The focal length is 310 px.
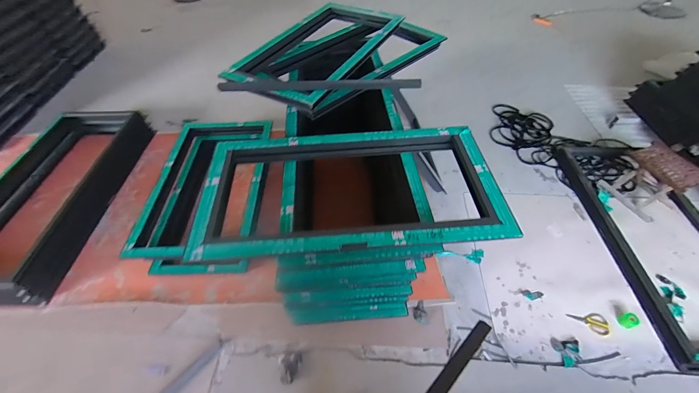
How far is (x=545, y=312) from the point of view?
146.2 centimetres

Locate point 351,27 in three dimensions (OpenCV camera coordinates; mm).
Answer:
(11, -976, 1764)

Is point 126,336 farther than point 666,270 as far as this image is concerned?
No

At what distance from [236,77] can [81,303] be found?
52.22 inches

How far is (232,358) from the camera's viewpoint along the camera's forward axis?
1.33 metres

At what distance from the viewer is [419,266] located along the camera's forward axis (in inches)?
40.28

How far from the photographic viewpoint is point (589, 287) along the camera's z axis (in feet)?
5.05

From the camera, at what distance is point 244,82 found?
126.6 centimetres

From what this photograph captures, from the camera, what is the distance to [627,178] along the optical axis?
199.7cm

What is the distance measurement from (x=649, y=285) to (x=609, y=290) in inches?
6.99

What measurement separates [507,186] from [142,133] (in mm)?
2588

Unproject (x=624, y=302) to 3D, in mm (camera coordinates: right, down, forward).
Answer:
(1330, 513, 1483)

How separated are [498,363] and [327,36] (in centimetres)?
182.7

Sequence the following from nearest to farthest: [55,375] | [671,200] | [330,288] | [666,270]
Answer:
1. [330,288]
2. [55,375]
3. [666,270]
4. [671,200]

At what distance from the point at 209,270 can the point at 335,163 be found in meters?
0.87

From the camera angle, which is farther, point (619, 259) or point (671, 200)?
point (671, 200)

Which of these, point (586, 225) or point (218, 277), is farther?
point (586, 225)

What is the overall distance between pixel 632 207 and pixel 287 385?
219.5 centimetres

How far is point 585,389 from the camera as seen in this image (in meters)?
1.23

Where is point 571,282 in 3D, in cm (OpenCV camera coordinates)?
(112.4, 43.8, 155.1)

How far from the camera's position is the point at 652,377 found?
4.158ft

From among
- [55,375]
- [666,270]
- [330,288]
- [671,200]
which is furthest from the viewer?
[671,200]

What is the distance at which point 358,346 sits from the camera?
4.443 ft
